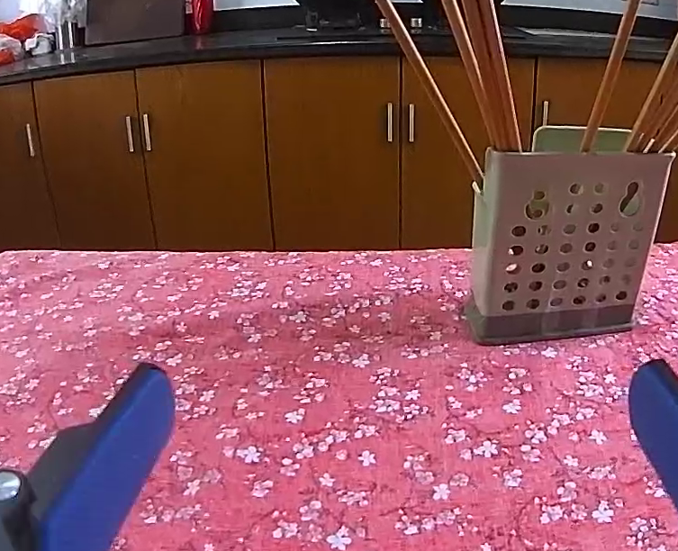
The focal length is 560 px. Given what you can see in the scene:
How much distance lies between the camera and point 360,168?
149.1cm

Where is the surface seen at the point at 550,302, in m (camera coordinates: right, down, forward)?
(0.144, 0.020, 0.361)

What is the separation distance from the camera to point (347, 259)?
49.3cm

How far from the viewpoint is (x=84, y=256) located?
509mm

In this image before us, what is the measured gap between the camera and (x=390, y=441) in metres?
0.293

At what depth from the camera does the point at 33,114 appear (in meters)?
1.455

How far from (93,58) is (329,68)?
0.704 meters

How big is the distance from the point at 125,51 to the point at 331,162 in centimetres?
73.0

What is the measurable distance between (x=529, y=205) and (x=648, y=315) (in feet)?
0.519

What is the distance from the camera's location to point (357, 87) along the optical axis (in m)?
1.388

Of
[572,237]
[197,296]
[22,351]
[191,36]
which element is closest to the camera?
[572,237]

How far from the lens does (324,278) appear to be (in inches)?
18.26

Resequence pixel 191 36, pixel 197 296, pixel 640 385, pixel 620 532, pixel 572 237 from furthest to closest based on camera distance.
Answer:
pixel 191 36, pixel 197 296, pixel 572 237, pixel 620 532, pixel 640 385

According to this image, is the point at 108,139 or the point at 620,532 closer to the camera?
the point at 620,532

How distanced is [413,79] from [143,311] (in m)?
1.151

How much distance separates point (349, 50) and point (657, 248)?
41.82 inches

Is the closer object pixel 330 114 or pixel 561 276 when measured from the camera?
pixel 561 276

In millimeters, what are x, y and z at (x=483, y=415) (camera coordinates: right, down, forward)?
(81, 82, 304)

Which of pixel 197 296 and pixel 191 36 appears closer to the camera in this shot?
pixel 197 296

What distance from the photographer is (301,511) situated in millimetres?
252

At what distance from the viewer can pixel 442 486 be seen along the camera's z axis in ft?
0.857

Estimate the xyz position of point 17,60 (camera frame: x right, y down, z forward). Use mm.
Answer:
(-1225, -748, 1698)

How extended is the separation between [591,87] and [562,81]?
90mm
